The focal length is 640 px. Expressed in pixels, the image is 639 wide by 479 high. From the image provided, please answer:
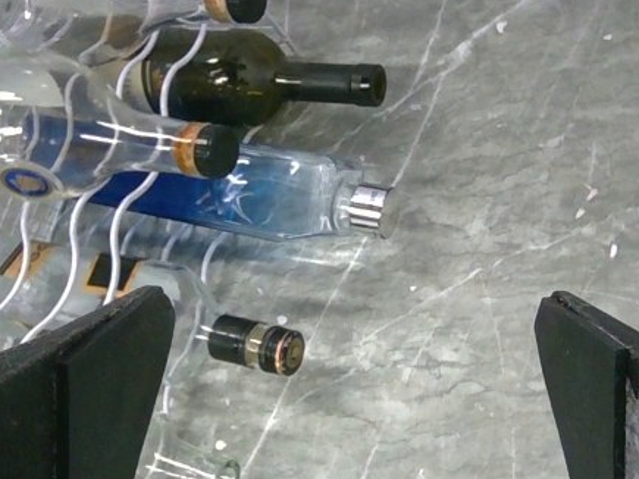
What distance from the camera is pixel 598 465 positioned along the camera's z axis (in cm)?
10.6

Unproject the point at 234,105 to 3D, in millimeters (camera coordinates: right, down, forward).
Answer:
(-61, -98, 469)

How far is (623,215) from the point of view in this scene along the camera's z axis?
38.1 centimetres

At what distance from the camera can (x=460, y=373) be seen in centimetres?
39.4

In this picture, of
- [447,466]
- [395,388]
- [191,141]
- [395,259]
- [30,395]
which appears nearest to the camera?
[30,395]

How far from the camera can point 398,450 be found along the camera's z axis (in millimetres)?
397

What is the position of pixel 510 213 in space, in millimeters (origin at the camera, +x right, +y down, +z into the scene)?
(126, -17, 411)

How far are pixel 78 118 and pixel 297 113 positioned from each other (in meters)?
0.184

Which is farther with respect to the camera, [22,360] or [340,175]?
[340,175]

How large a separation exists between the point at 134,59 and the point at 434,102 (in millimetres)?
211

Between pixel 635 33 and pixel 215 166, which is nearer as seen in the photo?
pixel 215 166

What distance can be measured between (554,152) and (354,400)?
0.691ft

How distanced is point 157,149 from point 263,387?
18.6 centimetres

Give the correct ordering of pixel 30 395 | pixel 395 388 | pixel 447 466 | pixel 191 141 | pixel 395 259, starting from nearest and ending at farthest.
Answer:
pixel 30 395
pixel 191 141
pixel 447 466
pixel 395 388
pixel 395 259

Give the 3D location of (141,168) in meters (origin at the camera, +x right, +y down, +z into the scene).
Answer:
(-0.099, -0.040, 0.368)

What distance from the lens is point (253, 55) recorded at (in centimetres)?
46.3

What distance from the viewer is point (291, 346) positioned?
38.8 centimetres

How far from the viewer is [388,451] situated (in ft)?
1.310

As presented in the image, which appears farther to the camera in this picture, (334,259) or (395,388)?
(334,259)

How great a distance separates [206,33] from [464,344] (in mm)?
267

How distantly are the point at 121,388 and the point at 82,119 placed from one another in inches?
11.03

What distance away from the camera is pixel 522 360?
0.381 meters

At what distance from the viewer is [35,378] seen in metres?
0.097
